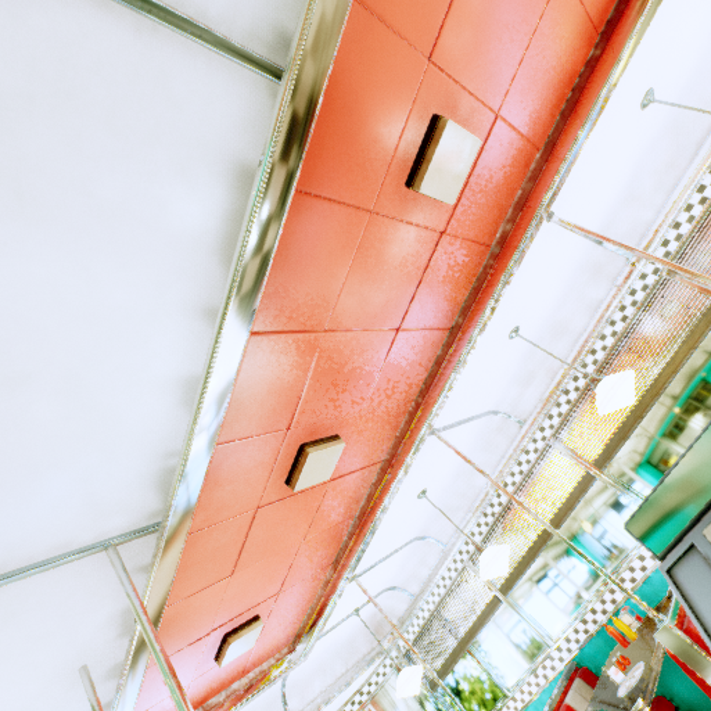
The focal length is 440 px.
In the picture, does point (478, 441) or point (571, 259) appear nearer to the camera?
point (571, 259)

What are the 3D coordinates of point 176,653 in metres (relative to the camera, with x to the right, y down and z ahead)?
(-1.30, 2.17, 3.25)

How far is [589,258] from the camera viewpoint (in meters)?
4.20

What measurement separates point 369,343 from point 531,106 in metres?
1.66

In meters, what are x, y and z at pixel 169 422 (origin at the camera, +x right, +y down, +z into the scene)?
(-0.77, 0.28, 1.86)

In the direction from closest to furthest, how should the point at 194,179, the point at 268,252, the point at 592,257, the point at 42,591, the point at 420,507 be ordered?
the point at 194,179 < the point at 268,252 < the point at 42,591 < the point at 592,257 < the point at 420,507

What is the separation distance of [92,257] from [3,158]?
0.31 metres

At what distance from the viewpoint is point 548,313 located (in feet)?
14.3

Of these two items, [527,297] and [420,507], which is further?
[420,507]

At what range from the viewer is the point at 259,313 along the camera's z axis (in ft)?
6.65

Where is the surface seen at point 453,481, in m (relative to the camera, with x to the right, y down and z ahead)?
(1.19, 1.51, 5.31)

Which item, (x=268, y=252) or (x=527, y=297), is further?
(x=527, y=297)

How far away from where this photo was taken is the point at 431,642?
19.7 feet

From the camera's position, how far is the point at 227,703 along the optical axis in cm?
421

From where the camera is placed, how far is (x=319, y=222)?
1.96 metres

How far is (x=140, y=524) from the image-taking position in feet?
6.84

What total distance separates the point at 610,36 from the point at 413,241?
5.55 ft

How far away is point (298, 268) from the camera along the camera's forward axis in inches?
80.0

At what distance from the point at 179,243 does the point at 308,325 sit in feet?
2.99

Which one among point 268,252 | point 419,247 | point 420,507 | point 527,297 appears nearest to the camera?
point 268,252

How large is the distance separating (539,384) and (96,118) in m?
4.57

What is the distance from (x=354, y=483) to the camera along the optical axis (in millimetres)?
3735

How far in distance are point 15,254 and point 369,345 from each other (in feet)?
6.18
